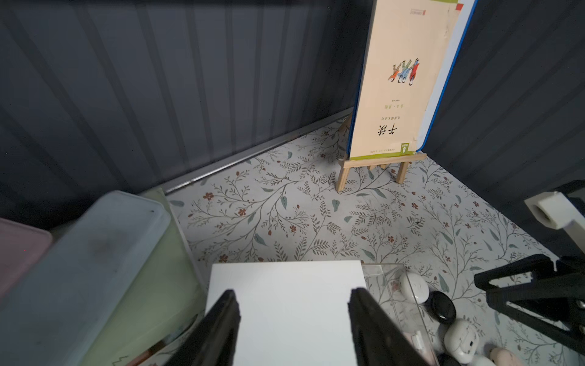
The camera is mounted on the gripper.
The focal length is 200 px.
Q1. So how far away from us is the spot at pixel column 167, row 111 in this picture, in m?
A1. roughly 0.343 metres

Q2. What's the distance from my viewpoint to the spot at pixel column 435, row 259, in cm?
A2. roughly 42.7 centimetres

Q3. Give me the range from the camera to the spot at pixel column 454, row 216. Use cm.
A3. roughly 50.6 centimetres

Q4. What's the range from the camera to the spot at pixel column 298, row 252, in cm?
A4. roughly 38.1 centimetres

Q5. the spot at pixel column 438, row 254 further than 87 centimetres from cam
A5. no

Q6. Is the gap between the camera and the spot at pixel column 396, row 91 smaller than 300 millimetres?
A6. no

